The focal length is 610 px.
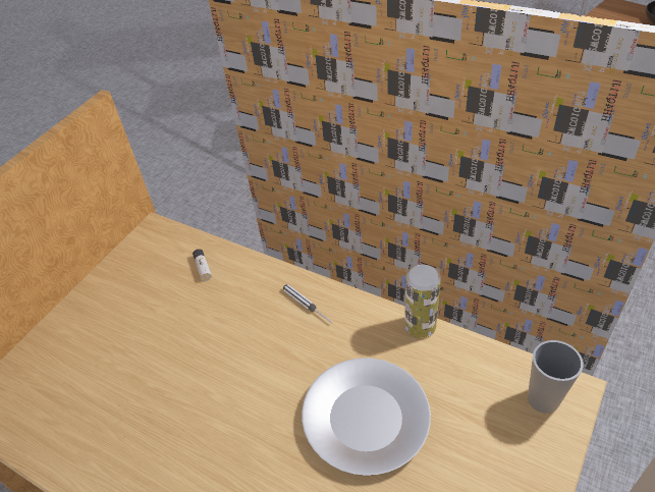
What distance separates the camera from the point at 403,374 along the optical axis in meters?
0.969

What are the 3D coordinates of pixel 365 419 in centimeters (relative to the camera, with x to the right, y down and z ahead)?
(5.7, 26.5, 93.6)

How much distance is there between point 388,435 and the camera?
915 mm

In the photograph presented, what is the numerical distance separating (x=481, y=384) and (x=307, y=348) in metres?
0.287

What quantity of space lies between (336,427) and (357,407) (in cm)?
4.5

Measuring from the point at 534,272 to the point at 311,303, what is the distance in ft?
1.849

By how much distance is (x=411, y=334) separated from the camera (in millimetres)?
1035

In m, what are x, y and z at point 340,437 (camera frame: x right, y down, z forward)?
(0.020, 0.288, 0.918)

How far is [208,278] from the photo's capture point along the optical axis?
3.790ft

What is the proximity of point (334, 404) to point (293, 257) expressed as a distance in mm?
880

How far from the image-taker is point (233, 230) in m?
2.249

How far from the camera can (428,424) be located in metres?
0.907

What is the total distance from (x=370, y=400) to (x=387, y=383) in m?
0.040

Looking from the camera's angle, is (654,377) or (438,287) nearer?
(438,287)

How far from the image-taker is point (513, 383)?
96.5 centimetres

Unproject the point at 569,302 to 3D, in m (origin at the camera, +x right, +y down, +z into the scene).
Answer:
(0.536, 0.125, 1.378)

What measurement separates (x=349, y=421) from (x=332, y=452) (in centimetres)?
6.1

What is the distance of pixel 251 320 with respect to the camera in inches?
42.75

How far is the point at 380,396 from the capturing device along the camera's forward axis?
96.0 centimetres
